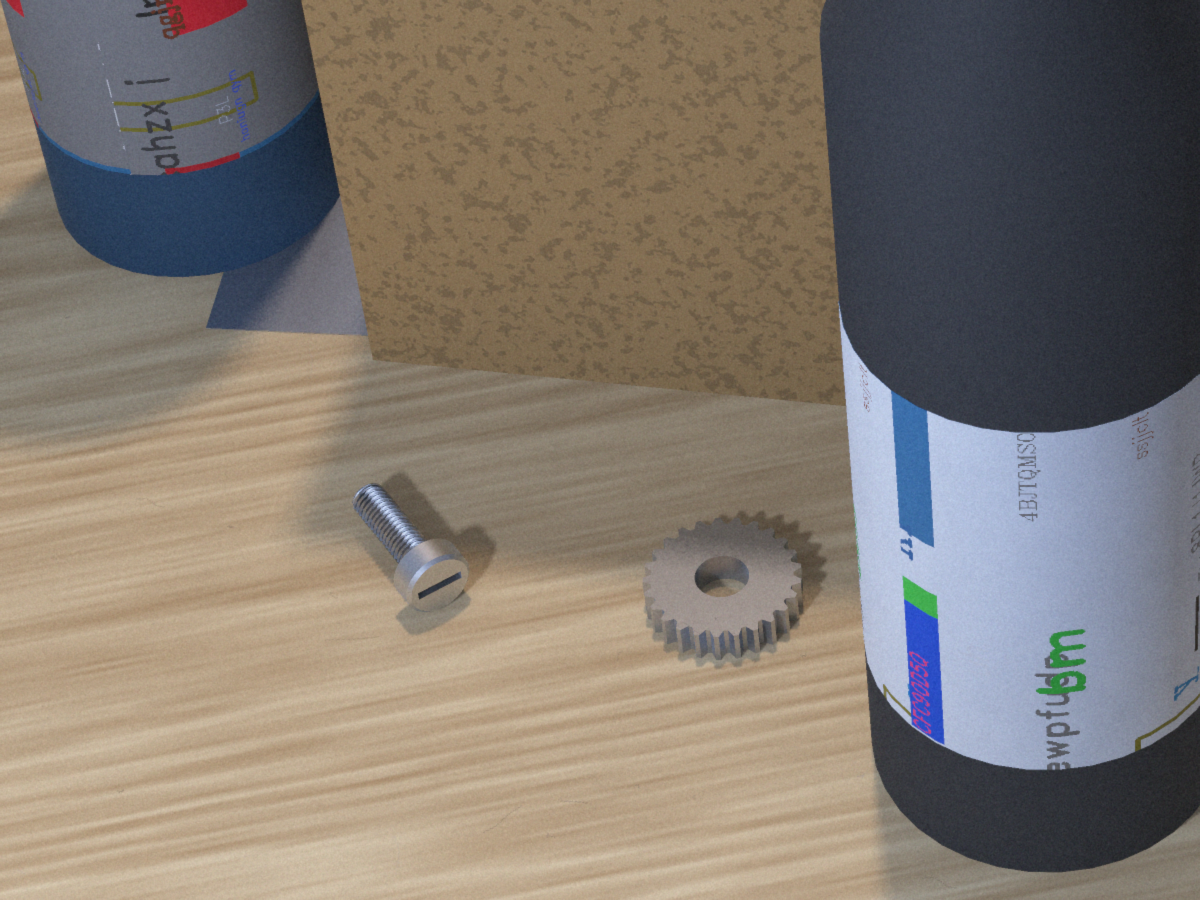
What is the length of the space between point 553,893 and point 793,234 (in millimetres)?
187

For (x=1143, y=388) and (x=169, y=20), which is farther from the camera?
(x=169, y=20)

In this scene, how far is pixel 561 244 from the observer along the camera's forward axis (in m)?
1.031

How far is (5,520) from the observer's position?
1053 millimetres

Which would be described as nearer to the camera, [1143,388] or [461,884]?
[1143,388]

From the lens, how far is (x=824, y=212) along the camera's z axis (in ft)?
3.281

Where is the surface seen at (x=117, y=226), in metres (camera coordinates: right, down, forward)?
(-0.138, -0.064, 1.104)

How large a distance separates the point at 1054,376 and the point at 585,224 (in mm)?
237

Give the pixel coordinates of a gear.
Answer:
(728,614)

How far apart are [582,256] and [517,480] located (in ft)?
0.209

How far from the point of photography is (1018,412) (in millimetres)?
821

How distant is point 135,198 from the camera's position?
1.092m

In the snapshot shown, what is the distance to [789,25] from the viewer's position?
956mm

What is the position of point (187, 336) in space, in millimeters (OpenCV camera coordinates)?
(-117, -32, 1096)

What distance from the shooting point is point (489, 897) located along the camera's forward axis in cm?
94.8

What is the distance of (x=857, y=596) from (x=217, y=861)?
0.180 m

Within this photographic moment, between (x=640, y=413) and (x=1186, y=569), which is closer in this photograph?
(x=1186, y=569)

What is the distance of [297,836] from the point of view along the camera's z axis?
96.7cm
